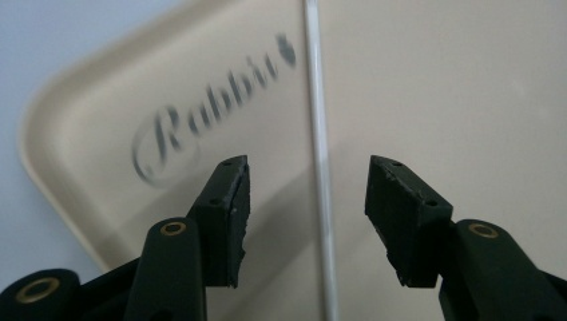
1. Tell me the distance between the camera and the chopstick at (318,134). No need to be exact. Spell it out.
One hundred forty-five millimetres
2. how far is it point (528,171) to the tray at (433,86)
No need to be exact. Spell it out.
Sixty-seven millimetres
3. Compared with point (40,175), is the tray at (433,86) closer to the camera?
No
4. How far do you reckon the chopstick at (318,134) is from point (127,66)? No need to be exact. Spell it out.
One hundred one millimetres
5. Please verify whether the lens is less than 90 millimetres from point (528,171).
No
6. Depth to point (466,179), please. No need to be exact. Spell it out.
One hundred forty-seven millimetres
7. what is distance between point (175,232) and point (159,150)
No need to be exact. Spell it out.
Seventy-five millimetres
